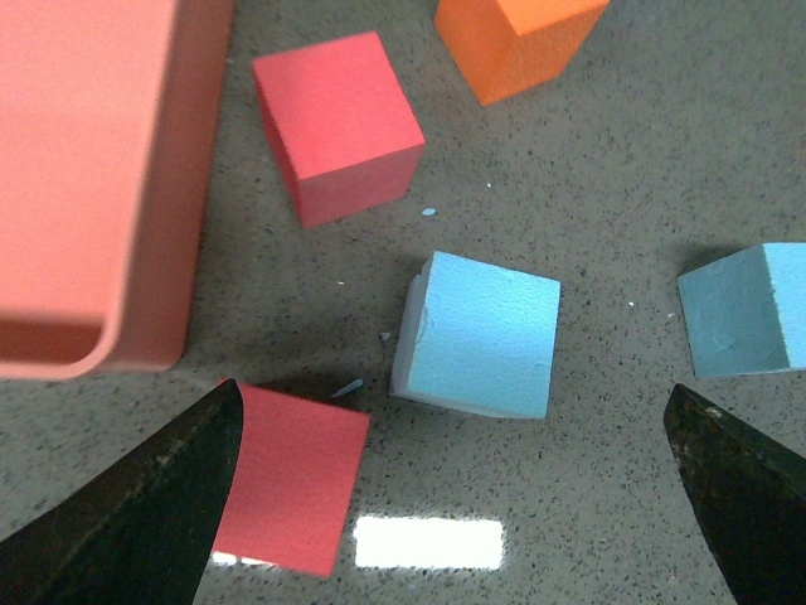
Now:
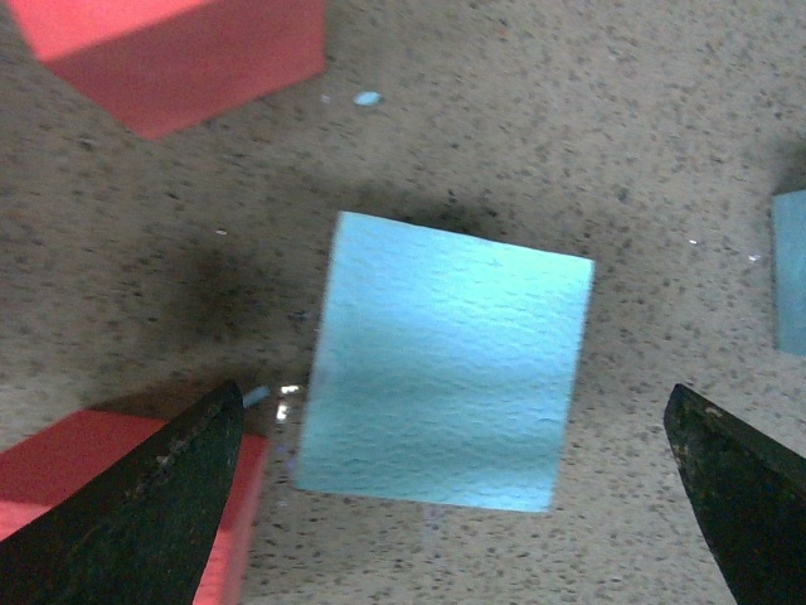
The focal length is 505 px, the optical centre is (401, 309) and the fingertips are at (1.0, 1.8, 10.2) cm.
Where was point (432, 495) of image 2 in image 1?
[480, 402]
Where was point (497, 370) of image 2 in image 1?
[513, 335]
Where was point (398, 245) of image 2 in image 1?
[462, 268]
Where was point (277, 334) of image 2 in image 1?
[370, 346]
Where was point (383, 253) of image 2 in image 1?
[454, 271]
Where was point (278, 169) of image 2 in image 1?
[376, 248]
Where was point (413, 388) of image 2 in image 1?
[469, 341]
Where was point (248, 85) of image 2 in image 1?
[367, 201]
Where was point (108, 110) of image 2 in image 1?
[296, 210]
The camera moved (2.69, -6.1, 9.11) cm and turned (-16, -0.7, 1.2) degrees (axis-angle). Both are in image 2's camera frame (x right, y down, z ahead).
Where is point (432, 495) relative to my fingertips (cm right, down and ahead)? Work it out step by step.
Same point in image 1: (480, 402)
Lens distortion: small
Without the rotation = (480, 402) rotated by (16, 0.7, -1.2) degrees = (486, 258)
Disparity in y = 258 - 495 = -237 px
Pixels from centre = 258 - 309 = -51 px
Depth = (focal length * move down - pixels from centre * move ahead) / disparity = (505 * (-6.1) - (-51) * 9.11) / (-237) = (-3080.5 - (-464.61)) / (-237) = -2615.89 / (-237) = 11.0 cm
Right of the camera = (x - centre x) * depth / focal length = (432 - 401) * 11.0 / 505 = 0.7 cm
Down from the camera = (y - centre y) * depth / focal length = (495 - 309) * 11.0 / 505 = 4.1 cm
Offset = (right, down, depth) - fingertips = (0.7, 4.1, 11.0) - (1.0, 1.8, 10.2) = (-0.3, 2.3, 0.8) cm
Is that point where the fingertips would close? no
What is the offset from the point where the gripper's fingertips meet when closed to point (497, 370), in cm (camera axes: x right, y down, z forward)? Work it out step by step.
Same point in image 1: (513, 335)
Lens distortion: small
Without the rotation = (513, 335) rotated by (16, 0.7, -1.2) degrees = (522, 189)
Disparity in y = 189 - 370 = -181 px
Pixels from centre = 189 - 309 = -120 px
Depth = (focal length * move down - pixels from centre * move ahead) / disparity = (505 * (-6.1) - (-120) * 9.11) / (-181) = (-3080.5 - (-1093.2)) / (-181) = -1987.3 / (-181) = 11.0 cm
Right of the camera = (x - centre x) * depth / focal length = (497 - 401) * 11.0 / 505 = 2.1 cm
Down from the camera = (y - centre y) * depth / focal length = (370 - 309) * 11.0 / 505 = 1.3 cm
Offset = (right, down, depth) - fingertips = (2.1, 1.3, 11.0) - (1.0, 1.8, 10.2) = (1.1, -0.5, 0.8) cm
Is that point where the fingertips would close? maybe
